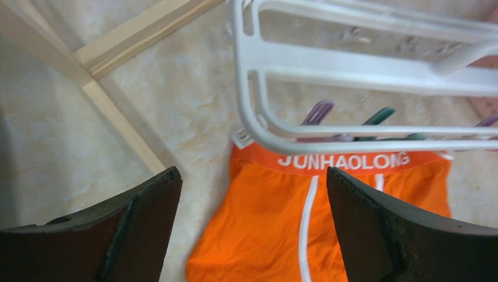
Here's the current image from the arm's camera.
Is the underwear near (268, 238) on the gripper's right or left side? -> right
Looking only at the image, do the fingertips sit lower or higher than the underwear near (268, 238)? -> higher
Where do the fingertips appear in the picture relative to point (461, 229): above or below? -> above
